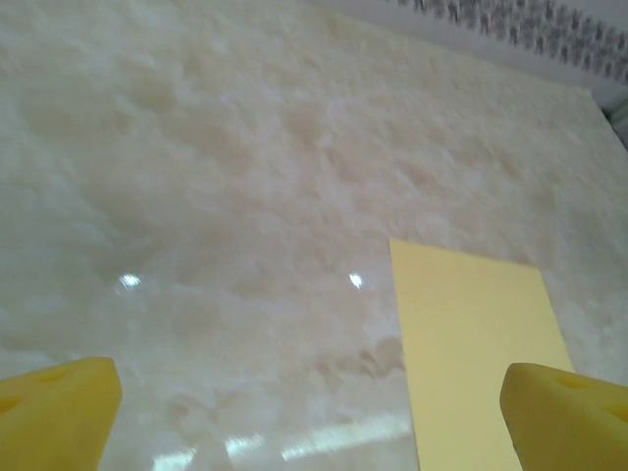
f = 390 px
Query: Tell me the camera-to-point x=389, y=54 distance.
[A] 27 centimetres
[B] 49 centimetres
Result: B
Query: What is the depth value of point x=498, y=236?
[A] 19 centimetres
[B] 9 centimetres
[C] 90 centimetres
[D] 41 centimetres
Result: D
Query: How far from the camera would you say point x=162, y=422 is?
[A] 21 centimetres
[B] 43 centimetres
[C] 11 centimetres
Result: A
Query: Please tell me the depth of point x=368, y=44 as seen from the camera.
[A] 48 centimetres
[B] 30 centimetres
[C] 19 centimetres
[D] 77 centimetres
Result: A
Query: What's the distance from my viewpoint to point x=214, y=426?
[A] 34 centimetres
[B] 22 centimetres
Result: B
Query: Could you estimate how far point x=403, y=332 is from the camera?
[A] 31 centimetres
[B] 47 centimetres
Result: A
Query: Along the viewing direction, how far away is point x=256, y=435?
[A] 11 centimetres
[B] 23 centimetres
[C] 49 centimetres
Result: B
